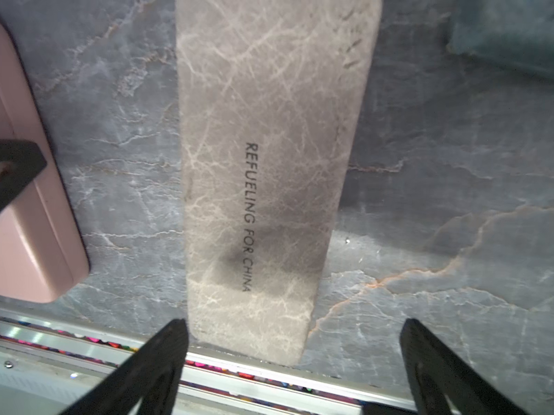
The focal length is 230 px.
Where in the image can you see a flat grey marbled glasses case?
[263,161]

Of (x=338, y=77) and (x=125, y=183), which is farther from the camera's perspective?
(x=125, y=183)

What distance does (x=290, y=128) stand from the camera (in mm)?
84

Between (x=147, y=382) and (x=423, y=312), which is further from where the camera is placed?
(x=423, y=312)

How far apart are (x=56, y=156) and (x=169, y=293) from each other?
11.2 cm

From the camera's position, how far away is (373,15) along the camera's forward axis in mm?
65

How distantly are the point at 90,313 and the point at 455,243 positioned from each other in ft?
0.920

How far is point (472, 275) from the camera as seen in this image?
0.121 metres

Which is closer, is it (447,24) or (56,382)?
(447,24)

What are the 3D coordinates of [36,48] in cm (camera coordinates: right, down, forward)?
(-13.1, -8.1, 13.4)

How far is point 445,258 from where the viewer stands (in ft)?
0.398

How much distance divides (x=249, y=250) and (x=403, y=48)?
104mm

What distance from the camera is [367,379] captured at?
167 mm

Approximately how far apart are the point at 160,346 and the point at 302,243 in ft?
0.205

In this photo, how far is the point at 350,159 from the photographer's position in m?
0.114

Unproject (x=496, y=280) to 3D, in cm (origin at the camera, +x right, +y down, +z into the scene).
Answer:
(11.8, 3.7, 11.9)

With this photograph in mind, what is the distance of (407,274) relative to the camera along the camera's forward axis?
13.0 cm

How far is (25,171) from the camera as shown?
0.133 metres
